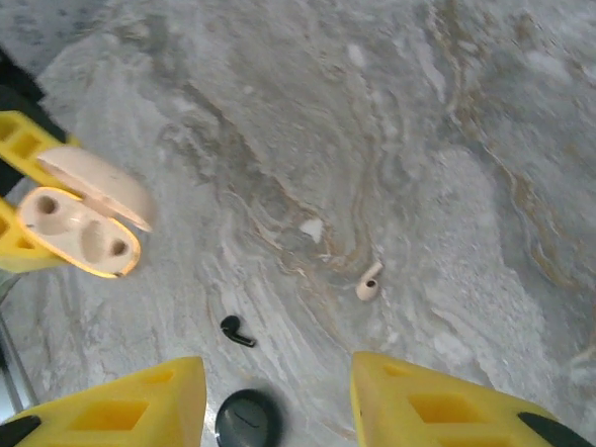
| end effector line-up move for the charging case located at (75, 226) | left: 3 inches, up: 0 inches |
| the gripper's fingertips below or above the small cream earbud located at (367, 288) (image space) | below |
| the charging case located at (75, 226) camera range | 6 inches |
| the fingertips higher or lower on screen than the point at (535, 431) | higher |
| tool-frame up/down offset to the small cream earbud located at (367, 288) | down: 3 inches |
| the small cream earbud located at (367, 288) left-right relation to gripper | right |
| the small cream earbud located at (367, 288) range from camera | 11 inches |
